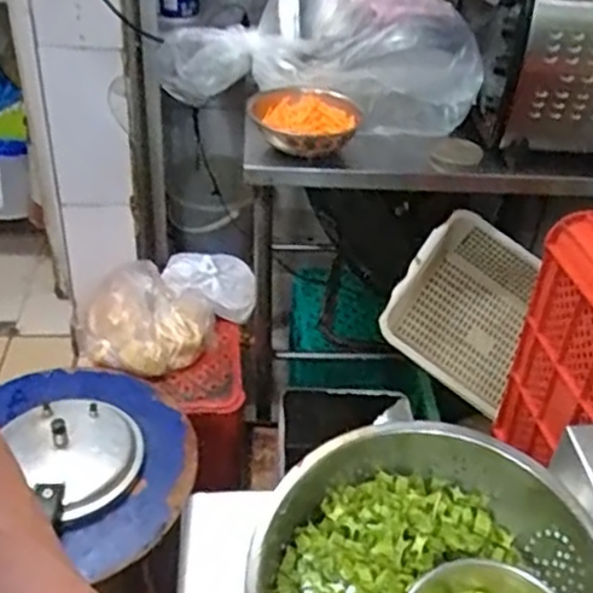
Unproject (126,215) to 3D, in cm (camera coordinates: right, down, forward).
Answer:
(-41.5, -19.7, 178.3)

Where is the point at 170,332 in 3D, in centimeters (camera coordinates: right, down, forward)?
(-27.6, 7.9, 161.5)

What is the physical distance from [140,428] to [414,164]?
733 millimetres

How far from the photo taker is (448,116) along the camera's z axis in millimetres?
1455

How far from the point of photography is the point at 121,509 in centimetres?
122.1

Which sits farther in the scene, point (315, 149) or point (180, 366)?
point (180, 366)

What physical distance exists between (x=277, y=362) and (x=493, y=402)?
580mm

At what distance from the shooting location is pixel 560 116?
1.341 m

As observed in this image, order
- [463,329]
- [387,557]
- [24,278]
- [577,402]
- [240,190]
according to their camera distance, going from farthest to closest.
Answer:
[24,278], [240,190], [463,329], [577,402], [387,557]

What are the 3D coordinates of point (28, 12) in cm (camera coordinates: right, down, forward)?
(-56.2, -59.5, 152.7)

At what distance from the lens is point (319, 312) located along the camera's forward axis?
1.853 metres

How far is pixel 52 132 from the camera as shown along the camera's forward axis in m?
1.651

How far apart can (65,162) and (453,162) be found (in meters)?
0.888

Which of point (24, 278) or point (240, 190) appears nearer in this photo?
point (240, 190)

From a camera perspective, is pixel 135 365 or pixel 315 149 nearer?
pixel 315 149

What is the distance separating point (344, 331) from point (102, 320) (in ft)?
1.920

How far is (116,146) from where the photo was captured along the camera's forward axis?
1686 millimetres

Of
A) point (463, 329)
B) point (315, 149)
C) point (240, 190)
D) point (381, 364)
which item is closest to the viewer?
point (315, 149)

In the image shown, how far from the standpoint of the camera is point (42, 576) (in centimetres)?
42.6

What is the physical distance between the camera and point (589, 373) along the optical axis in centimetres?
100.7

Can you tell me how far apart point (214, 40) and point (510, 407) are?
0.951 metres

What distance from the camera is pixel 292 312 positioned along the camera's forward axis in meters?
1.916

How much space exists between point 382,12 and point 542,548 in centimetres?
109.4
